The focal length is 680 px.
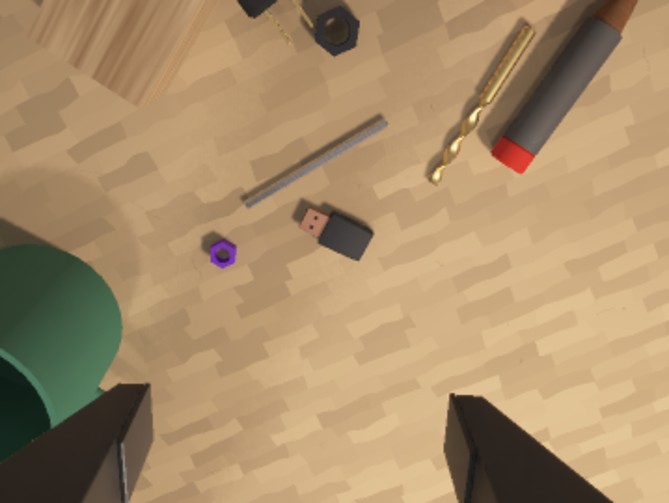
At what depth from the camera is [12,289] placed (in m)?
0.30

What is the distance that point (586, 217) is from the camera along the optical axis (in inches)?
13.93

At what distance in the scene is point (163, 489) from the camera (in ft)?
1.32

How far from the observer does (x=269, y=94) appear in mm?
327

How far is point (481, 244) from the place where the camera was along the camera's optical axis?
357 millimetres

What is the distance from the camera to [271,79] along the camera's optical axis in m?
0.33

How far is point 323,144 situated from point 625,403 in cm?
22.9

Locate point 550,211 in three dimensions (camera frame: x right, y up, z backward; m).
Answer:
(0.111, 0.020, -0.352)

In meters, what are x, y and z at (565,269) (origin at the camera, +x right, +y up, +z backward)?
(0.122, -0.009, -0.363)

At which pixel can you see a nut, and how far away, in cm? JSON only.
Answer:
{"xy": [218, 259], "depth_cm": 35.1}

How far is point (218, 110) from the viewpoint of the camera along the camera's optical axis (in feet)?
1.08

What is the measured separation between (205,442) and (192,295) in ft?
0.31

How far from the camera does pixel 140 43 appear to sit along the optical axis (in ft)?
0.88

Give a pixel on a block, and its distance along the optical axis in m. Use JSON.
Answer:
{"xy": [122, 13], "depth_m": 0.264}

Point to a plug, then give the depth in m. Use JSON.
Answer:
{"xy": [338, 231], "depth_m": 0.344}
